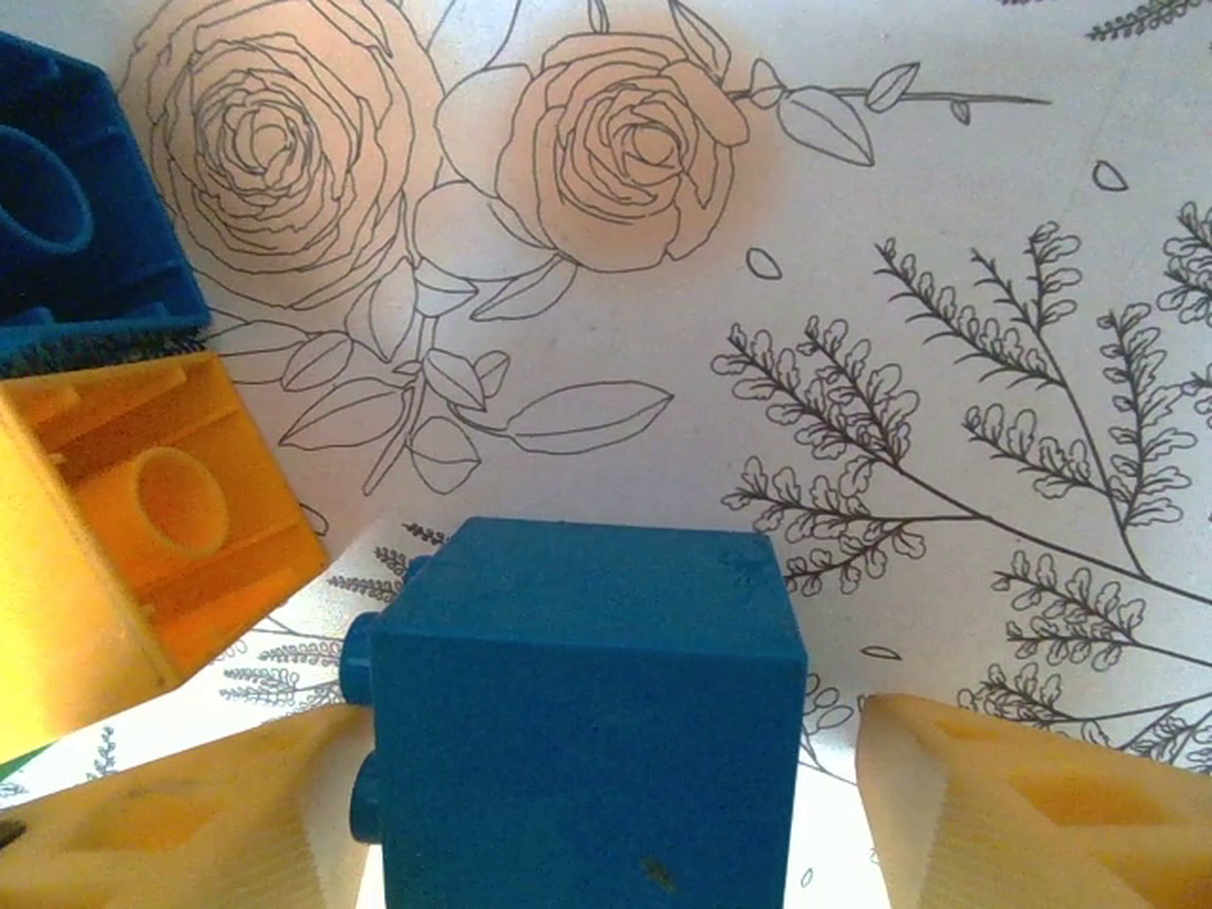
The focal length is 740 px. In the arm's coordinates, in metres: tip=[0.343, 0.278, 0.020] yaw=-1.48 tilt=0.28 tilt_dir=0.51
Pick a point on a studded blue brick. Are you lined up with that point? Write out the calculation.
Studded blue brick: pixel (582, 686)
Spot straight below the gripper: (620, 735)
Gap right in the picture ≈ -0.001 m
Gap up in the picture ≈ 0.018 m
Picture right, in the arm's axes = (cos(yaw), sin(yaw)) = (cos(-1.48), sin(-1.48)) = (0.091, -0.996)
Picture up, in the arm's axes = (-sin(yaw), cos(yaw)) = (0.996, 0.091)
Move = gap right * picture right + gap up * picture up = -0.001 * (0.091, -0.996) + 0.018 * (0.996, 0.091) = (0.018, 0.003) m
Goal = tip + move = (0.343, 0.278) + (0.018, 0.003) = (0.361, 0.281) m
Distance to move = sqrt(0.018^2 + 0.003^2) = 0.018 m
Lined up (within 0.02 m)? 0.018 < 0.02, so yes
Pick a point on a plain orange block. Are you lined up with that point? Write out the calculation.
Plain orange block: pixel (158, 534)
Spot straight below the gripper: (620, 735)
Gap right in the picture ≈ -0.046 m
Gap up in the picture ≈ 0.031 m
Picture right, in the arm's axes = (cos(yaw), sin(yaw)) = (cos(-1.48), sin(-1.48)) = (0.091, -0.996)
Picture up, in the arm's axes = (-sin(yaw), cos(yaw)) = (0.996, 0.091)
Move = gap right * picture right + gap up * picture up = -0.046 * (0.091, -0.996) + 0.031 * (0.996, 0.091) = (0.027, 0.049) m
Goal = tip + move = (0.343, 0.278) + (0.027, 0.049) = (0.370, 0.327) m
Distance to move = sqrt(0.027^2 + 0.049^2) = 0.056 m
Lined up (within 0.02 m)? 0.056 >= 0.02, so no
